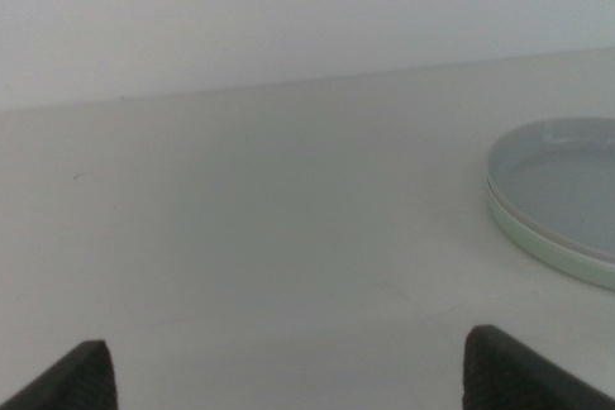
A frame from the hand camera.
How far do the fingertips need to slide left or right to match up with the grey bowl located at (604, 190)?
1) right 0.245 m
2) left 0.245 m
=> 1) right 0.245 m
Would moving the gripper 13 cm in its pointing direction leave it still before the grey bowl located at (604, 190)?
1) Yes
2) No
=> 1) Yes
